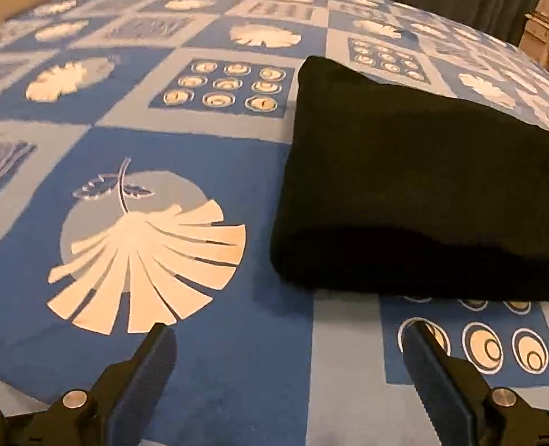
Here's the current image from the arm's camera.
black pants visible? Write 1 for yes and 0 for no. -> 1
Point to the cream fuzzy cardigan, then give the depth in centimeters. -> no cream fuzzy cardigan in view
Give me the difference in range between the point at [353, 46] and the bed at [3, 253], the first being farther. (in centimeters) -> ~39.9cm
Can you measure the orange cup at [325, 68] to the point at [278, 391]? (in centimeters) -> not visible
